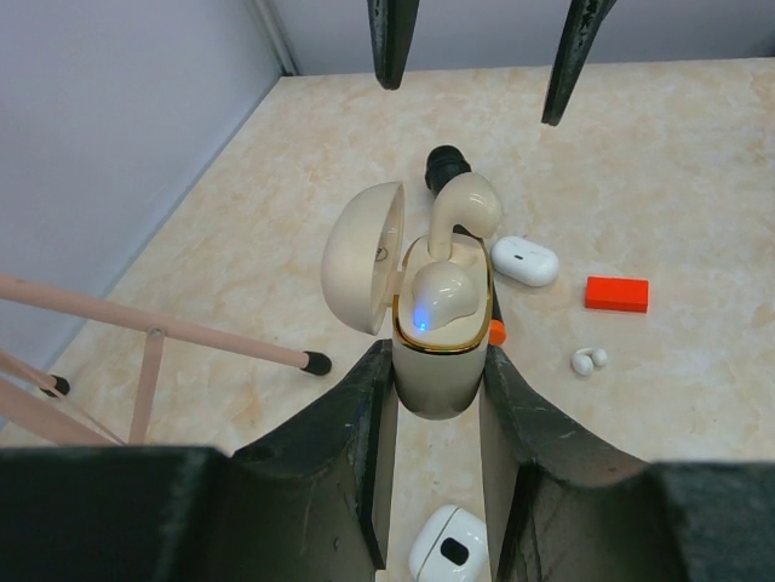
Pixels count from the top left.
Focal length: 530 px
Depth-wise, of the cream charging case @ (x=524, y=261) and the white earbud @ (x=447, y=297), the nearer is the white earbud.
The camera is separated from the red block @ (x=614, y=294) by forty-four centimetres.
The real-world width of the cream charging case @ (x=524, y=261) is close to four centimetres.
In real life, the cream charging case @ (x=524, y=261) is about six centimetres long.
